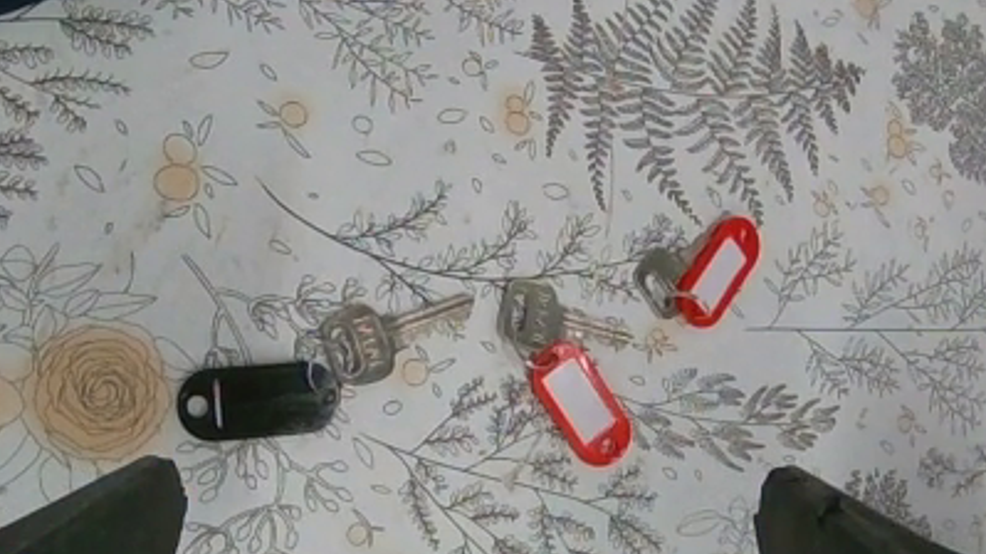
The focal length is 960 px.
If I crop the image to keep only what lies right of the gripper, will the red-tagged key at x=698, y=285 still be in the crop?
Answer: yes
If the image is revealed gradually from the bottom up, which of the red-tagged key at x=698, y=285 or the red tag at x=586, y=411 appears last?
Answer: the red-tagged key
